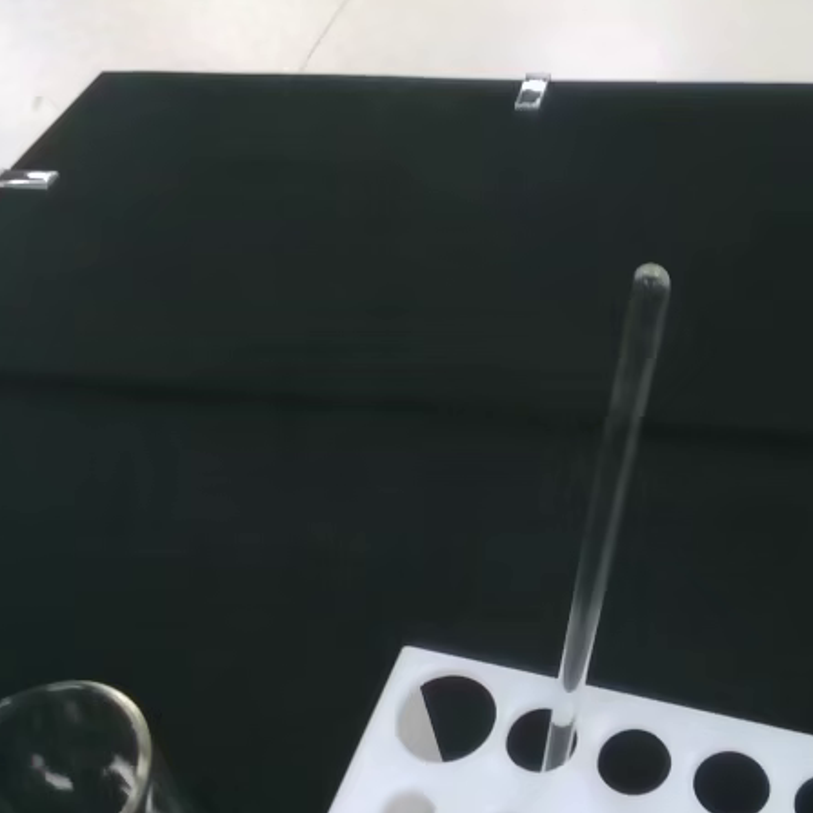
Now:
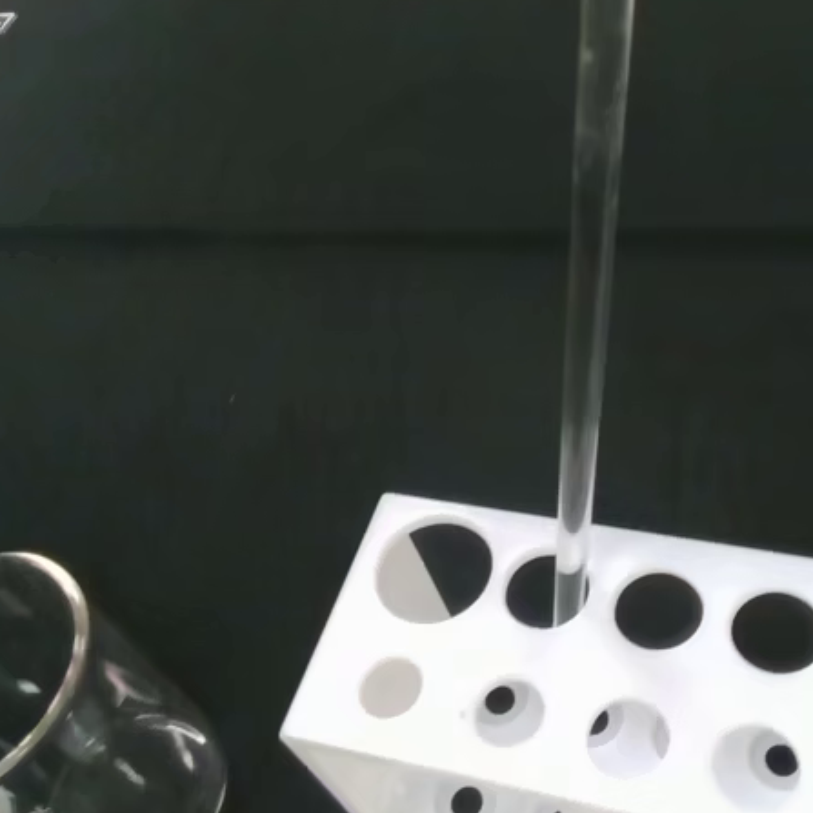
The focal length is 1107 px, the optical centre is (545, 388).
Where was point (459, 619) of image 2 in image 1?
[466, 760]
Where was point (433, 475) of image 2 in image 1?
[429, 626]
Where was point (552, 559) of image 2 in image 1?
[547, 712]
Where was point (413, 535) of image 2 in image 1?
[426, 683]
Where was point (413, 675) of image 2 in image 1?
[426, 807]
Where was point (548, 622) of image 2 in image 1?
[538, 767]
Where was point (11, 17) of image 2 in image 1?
[54, 175]
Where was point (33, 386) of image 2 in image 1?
[66, 522]
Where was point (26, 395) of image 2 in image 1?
[59, 530]
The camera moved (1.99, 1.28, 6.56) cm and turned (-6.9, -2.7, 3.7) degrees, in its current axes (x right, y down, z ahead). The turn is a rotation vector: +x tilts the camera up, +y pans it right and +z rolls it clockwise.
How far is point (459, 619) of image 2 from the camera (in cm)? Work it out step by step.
Match in image 1: (466, 760)
Lens distortion: small
Corrected for the turn = (466, 760) rotated by (6.9, 2.7, -3.7) degrees = (539, 619)
Shift in x = 539 - 459 = 80 px
Pixels from centre = 539 - 545 = -6 px
Depth = (focal length × move right - pixels from centre × move ahead) / shift = (1107 × 1.99 - (-6) × 6.56) / 80 = (2202.93 - (-39.36)) / 80 = 2242.29 / 80 = 28.0 cm
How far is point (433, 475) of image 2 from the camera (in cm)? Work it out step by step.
Match in image 1: (429, 626)
Lens distortion: small
Corrected for the turn = (429, 626) rotated by (6.9, 2.7, -3.7) degrees = (494, 494)
Shift in x = 494 - 433 = 61 px
Pixels from centre = 494 - 545 = -51 px
Depth = (focal length × move right - pixels from centre × move ahead) / shift = (1107 × 1.99 - (-51) × 6.56) / 61 = (2202.93 - (-334.56)) / 61 = 2537.49 / 61 = 41.6 cm
